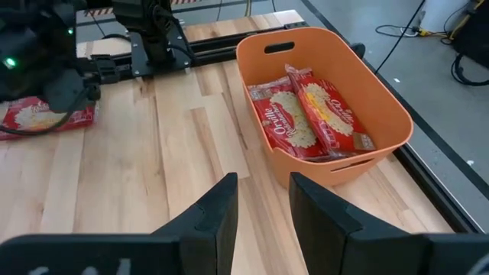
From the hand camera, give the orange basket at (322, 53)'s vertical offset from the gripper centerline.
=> The orange basket at (322, 53) is 4.4 centimeters up.
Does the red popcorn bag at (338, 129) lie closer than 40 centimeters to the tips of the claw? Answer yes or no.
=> Yes
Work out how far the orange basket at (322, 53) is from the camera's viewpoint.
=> Its depth is about 46.5 centimeters.
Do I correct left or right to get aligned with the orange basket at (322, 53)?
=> Pretty sure it's right.
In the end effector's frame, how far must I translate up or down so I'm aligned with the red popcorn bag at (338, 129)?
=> The gripper should go 5.9 centimeters down.
